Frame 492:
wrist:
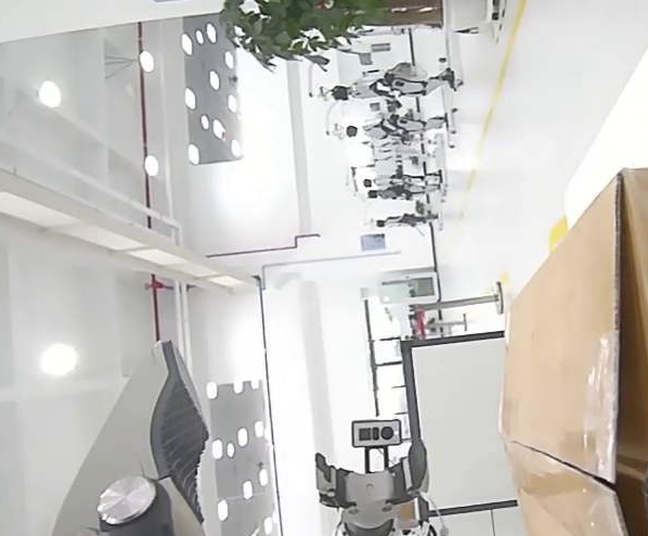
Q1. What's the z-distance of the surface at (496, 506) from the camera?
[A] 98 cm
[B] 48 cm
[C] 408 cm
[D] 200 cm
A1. A

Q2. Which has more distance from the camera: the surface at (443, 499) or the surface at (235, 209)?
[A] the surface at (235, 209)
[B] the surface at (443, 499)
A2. A

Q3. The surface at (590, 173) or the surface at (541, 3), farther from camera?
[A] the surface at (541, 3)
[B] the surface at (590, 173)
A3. A

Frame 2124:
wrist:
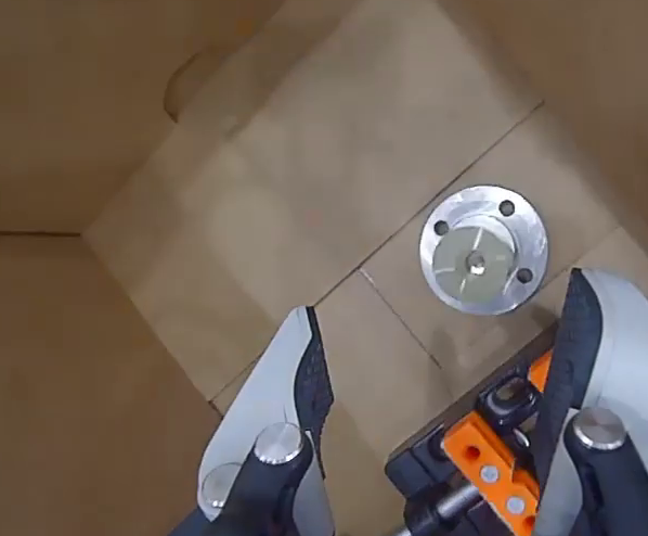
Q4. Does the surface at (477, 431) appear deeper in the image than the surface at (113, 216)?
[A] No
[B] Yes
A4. A

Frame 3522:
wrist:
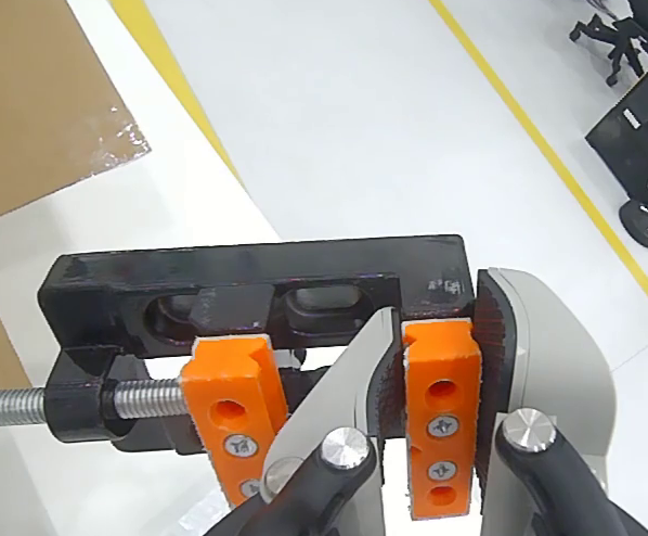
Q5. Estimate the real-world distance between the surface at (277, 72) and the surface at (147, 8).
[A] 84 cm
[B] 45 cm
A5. B

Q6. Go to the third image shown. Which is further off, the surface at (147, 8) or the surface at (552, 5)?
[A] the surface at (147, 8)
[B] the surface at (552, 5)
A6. B

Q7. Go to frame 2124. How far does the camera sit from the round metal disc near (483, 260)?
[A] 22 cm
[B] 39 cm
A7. A

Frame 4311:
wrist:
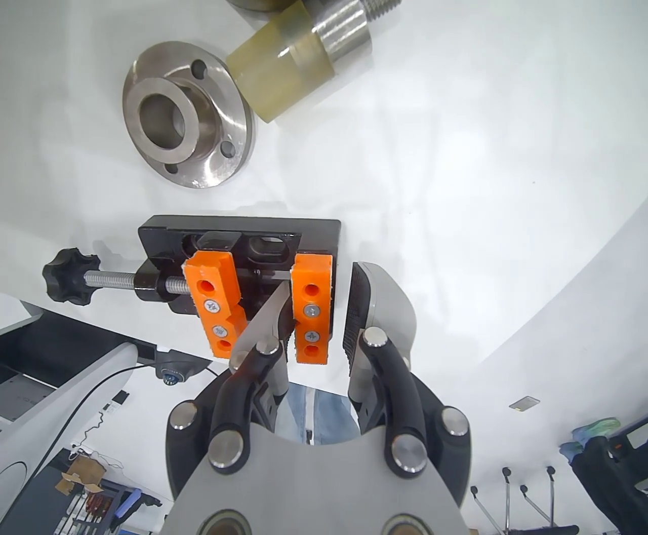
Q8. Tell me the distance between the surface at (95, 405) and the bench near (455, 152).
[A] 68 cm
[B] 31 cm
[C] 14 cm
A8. A

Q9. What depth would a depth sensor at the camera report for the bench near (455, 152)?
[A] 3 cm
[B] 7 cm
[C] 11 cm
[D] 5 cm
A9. C

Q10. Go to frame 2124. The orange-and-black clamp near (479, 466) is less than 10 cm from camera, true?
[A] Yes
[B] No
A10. B

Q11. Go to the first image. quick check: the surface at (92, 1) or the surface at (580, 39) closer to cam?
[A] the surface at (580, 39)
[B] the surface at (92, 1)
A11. A

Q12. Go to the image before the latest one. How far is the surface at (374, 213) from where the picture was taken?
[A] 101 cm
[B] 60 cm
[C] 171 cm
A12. C

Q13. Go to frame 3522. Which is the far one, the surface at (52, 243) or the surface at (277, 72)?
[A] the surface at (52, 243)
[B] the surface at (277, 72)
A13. B

